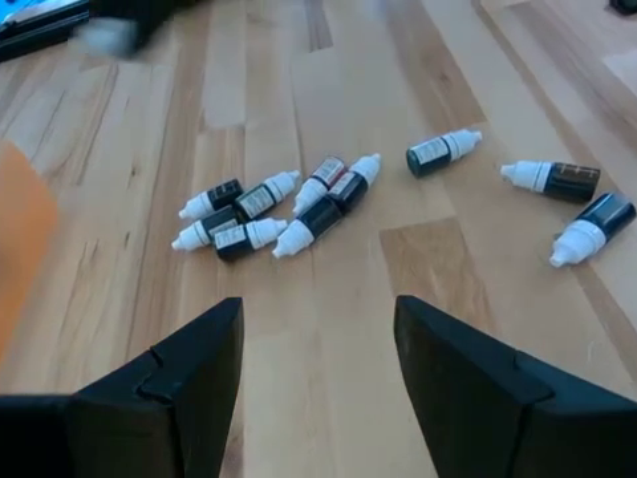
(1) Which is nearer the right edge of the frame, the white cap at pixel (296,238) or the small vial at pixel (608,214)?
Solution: The small vial
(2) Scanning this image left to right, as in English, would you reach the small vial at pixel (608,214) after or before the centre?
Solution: After
